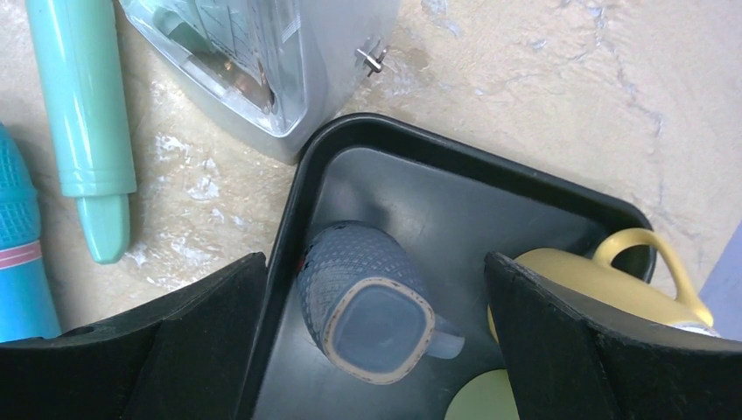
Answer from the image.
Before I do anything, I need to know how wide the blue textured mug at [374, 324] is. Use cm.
5.3
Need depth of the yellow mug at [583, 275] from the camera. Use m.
0.209
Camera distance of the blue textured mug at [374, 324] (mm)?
154
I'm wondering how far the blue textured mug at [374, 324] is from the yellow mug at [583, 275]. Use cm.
12.8
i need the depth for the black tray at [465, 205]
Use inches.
9.7
